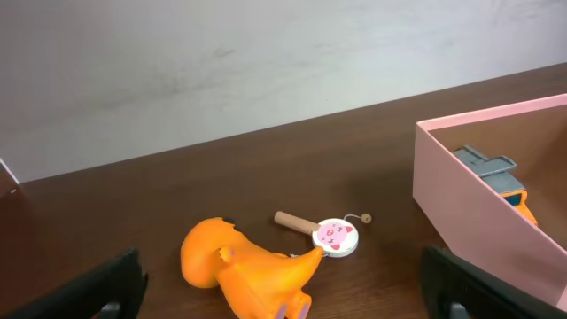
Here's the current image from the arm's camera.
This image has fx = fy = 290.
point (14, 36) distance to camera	50.3cm
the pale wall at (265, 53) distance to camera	55.7cm
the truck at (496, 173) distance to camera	26.8cm
